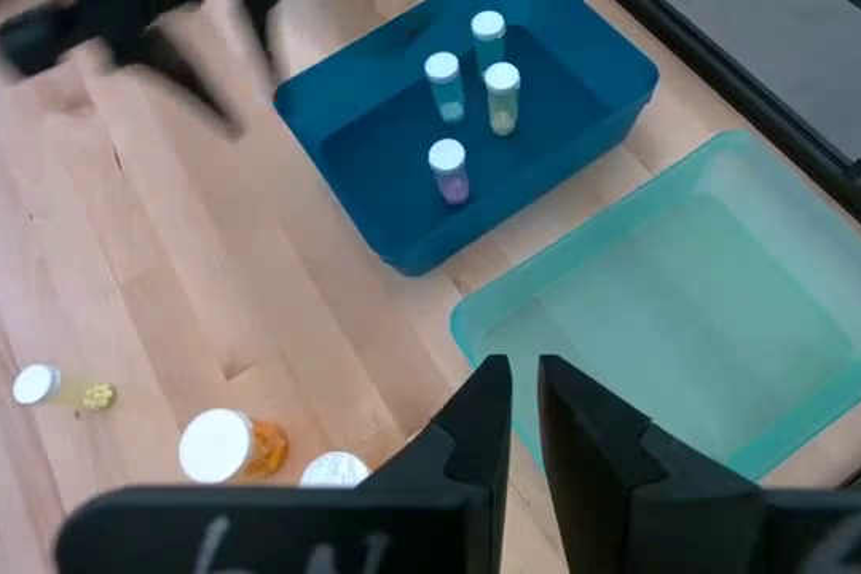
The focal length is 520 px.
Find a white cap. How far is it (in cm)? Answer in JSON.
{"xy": [217, 439], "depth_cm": 31.0}
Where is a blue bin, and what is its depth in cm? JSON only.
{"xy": [356, 109], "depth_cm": 46.1}
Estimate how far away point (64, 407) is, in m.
0.39
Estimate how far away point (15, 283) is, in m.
0.44
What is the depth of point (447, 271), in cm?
41.3
